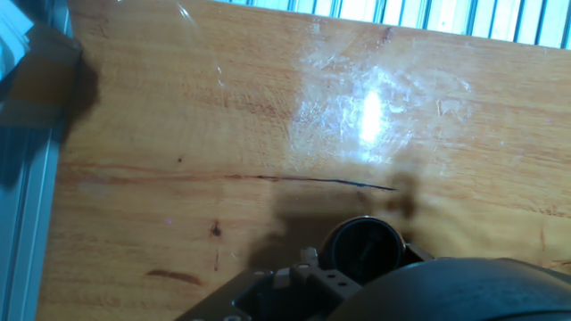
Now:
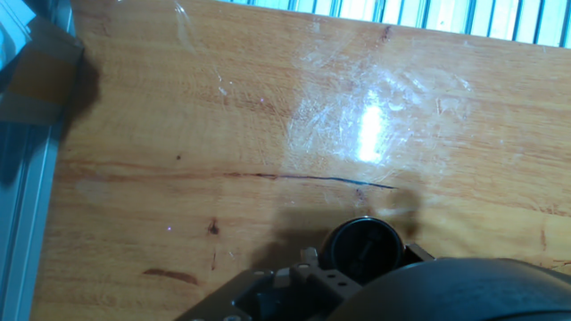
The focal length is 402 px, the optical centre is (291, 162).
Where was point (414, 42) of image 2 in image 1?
[415, 43]
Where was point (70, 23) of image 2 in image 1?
[68, 24]
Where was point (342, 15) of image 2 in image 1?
[342, 16]
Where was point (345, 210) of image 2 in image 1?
[346, 211]
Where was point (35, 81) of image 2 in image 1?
[34, 86]
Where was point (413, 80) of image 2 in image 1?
[414, 82]
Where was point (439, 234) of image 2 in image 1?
[439, 235]
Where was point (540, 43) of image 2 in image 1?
[541, 44]
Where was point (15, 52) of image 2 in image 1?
[14, 63]
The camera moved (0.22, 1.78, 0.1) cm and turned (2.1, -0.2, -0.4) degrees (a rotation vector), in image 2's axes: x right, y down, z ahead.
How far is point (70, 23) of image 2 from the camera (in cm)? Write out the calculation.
Match in image 1: (68, 24)
Lens distortion: small
Corrected for the turn = (68, 24) rotated by (-2.1, 0.2, 0.4) degrees = (73, 39)
Parallax in y = 39 - 23 = 16 px
Pixels from centre = 39 - 162 = -123 px
Depth = (focal length * move down - pixels from centre * move ahead) / parallax = (402 * 1.78 - (-123) * 0.1) / 16 = (715.56 - (-12.3)) / 16 = 727.86 / 16 = 45.5 cm
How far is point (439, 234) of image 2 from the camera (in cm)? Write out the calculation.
Match in image 1: (439, 235)
Lens distortion: small
Corrected for the turn = (439, 235) rotated by (-2.1, 0.2, 0.4) degrees = (441, 251)
Parallax in y = 251 - 234 = 17 px
Pixels from centre = 251 - 162 = 89 px
Depth = (focal length * move down - pixels from centre * move ahead) / parallax = (402 * 1.78 - 89 * 0.1) / 17 = (715.56 - 8.9) / 17 = 706.66 / 17 = 41.6 cm
